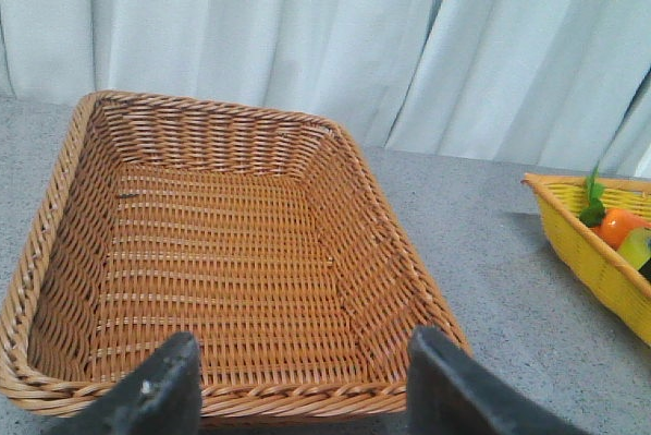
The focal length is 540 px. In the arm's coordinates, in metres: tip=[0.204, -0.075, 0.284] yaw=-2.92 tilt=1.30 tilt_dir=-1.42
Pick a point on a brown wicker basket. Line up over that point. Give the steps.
Brown wicker basket: pixel (238, 226)
Going straight down, the gripper lands: below the image
Gap right in the image ≈ -0.008 m
Gap up in the image ≈ 0.294 m
Image right, in the arm's axes = (cos(yaw), sin(yaw)) = (cos(-2.92), sin(-2.92)) = (-0.976, -0.220)
Image up, in the arm's axes = (-sin(yaw), cos(yaw)) = (0.220, -0.976)
Move = gap right × image right + gap up × image up = -0.008 × (-0.976, -0.220) + 0.294 × (0.220, -0.976) = (0.072, -0.285) m
New position = tip + move = (0.204, -0.075) + (0.072, -0.285) = (0.276, -0.360) m
Length of the move = √(0.072² + (-0.285)²) = 0.294 m
Already lined up (within 0.02 m)? 0.294 ≥ 0.02, so no
